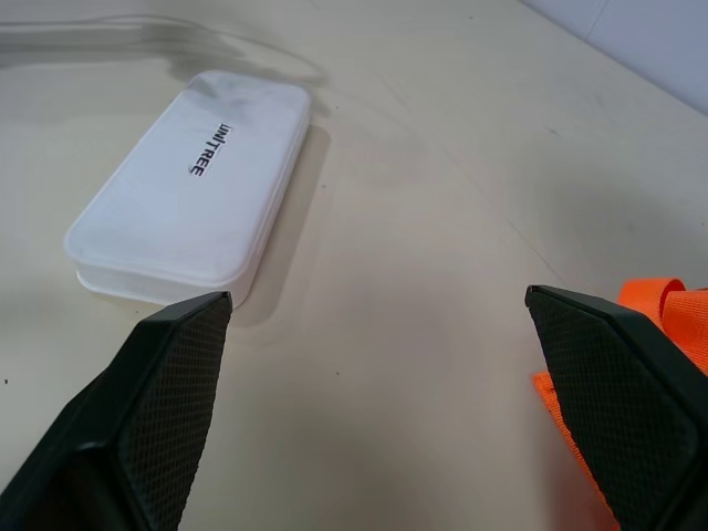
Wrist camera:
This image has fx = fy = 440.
**Question:** Let's figure out how wide the box at (200, 183) is.
**Answer:** ~3.1 inches

**Question:** How far back from the lens is the box at (200, 183)?
**Answer:** ~8.4 inches

